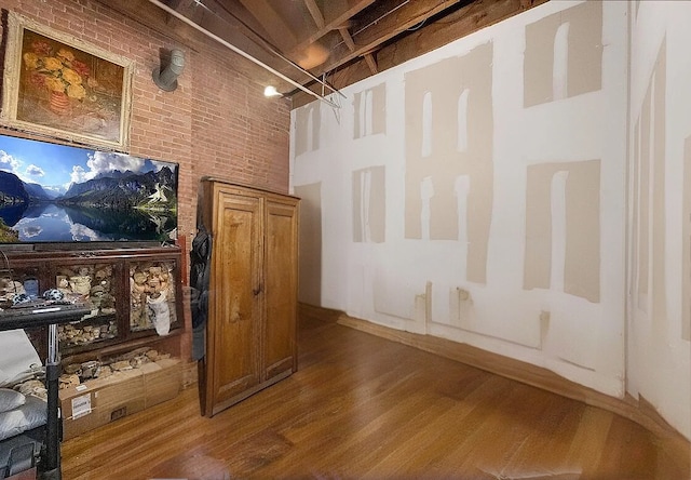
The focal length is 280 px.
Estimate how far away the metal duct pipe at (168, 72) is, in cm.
215.8
